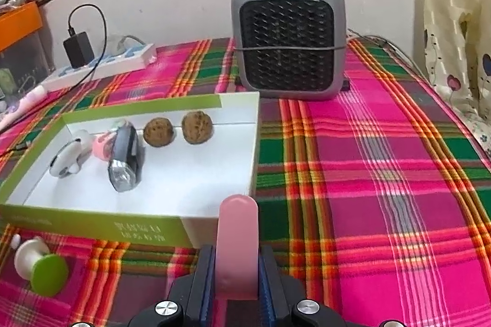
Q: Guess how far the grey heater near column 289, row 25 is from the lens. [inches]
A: 9
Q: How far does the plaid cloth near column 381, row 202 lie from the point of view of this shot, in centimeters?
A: 19
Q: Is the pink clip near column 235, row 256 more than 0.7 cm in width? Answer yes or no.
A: yes
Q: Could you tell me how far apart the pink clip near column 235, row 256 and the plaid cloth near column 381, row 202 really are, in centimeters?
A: 13
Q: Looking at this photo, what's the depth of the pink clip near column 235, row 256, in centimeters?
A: 11
